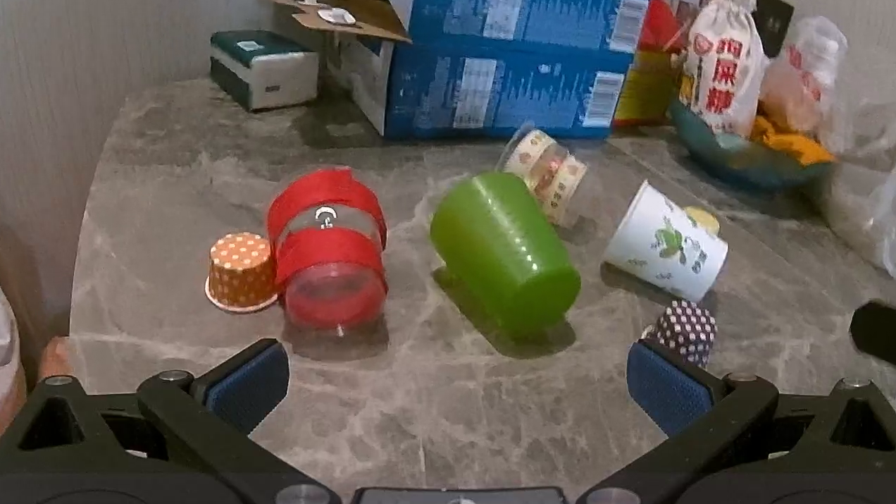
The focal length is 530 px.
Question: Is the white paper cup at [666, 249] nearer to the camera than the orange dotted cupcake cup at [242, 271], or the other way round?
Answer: the orange dotted cupcake cup

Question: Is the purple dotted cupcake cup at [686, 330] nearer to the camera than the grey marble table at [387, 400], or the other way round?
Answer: the grey marble table

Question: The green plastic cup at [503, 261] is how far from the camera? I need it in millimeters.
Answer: 287 mm

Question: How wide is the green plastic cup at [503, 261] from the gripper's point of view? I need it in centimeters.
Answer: 6 cm

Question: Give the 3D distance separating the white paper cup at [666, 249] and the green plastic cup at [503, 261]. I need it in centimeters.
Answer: 12 cm

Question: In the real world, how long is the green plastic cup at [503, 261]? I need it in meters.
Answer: 0.10 m

